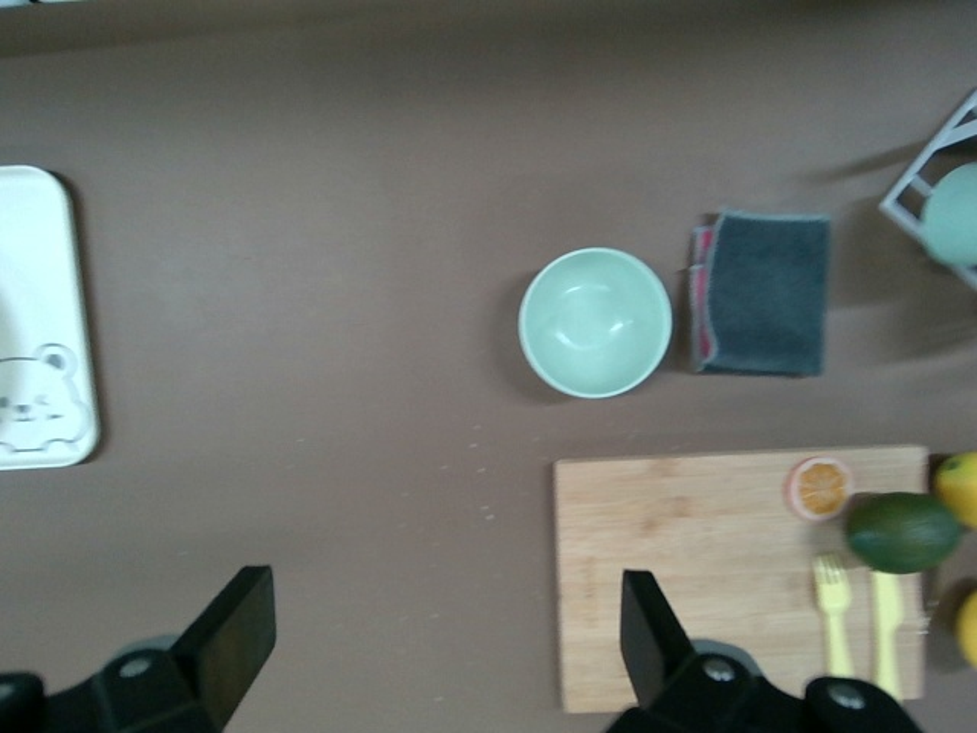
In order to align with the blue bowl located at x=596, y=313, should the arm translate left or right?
Hmm, right.
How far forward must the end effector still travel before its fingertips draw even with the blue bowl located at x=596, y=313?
35.4 cm from the fingertips.
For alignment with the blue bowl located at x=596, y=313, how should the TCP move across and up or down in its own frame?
Move the gripper 10.3 cm right and 6.7 cm up.
